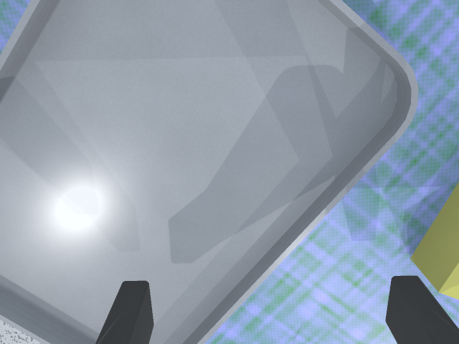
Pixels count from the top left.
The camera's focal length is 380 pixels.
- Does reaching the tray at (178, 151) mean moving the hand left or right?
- The lateral correction needed for the tray at (178, 151) is to the left.
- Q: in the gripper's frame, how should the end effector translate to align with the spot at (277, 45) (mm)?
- The sideways and vertical offset from the gripper's axis to the spot at (277, 45) is 3 mm to the right and 86 mm up.
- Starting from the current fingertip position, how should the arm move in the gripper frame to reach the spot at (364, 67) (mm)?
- Reaching the spot at (364, 67) means the fingers travel 34 mm to the right, 79 mm up and 28 mm forward.
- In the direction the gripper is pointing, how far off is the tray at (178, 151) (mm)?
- Moving straight along its axis, the tool tip reaches the level of the tray at (178, 151) after 27 mm.
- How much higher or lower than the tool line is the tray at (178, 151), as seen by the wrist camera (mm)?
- The end-effector-frame vertical offset from the gripper line to the tray at (178, 151) comes out to 48 mm up.
